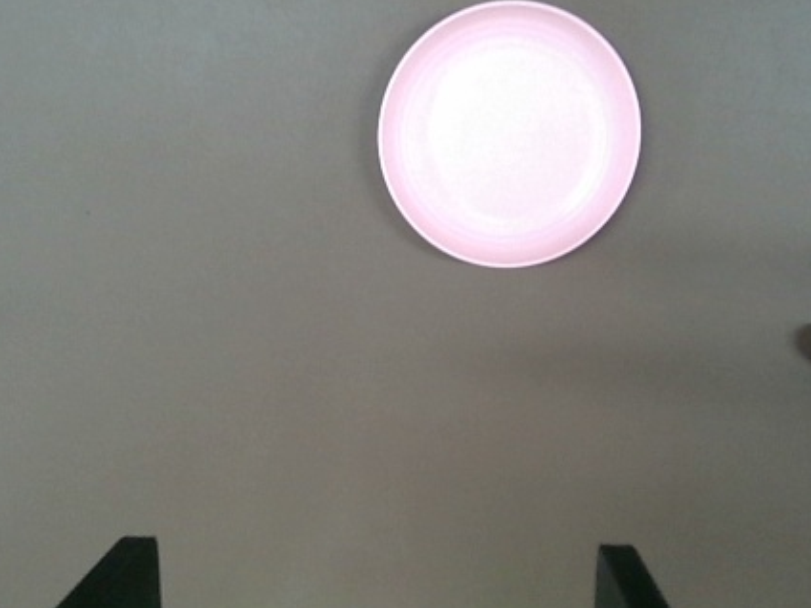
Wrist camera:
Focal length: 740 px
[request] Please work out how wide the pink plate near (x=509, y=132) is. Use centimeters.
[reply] 19.7 cm
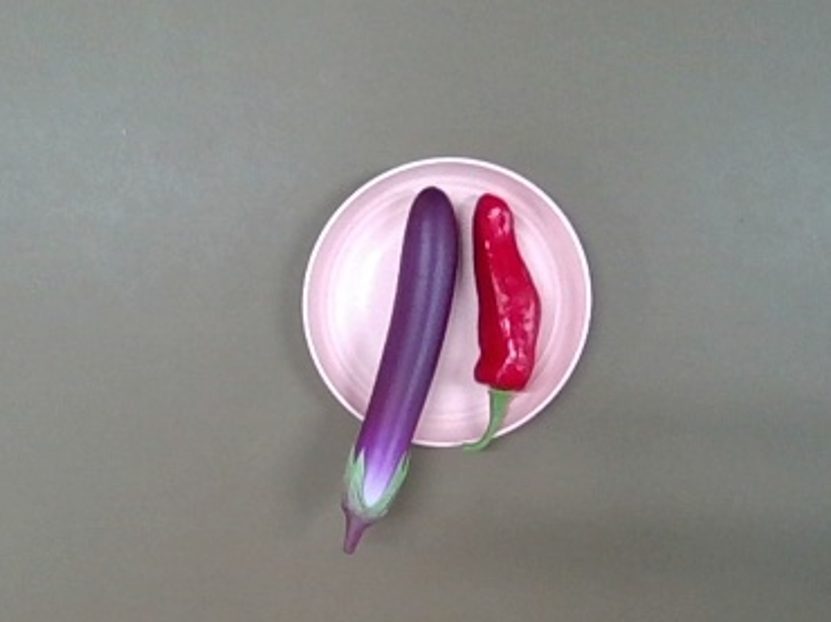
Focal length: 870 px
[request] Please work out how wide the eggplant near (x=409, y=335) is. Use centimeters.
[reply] 3.7 cm
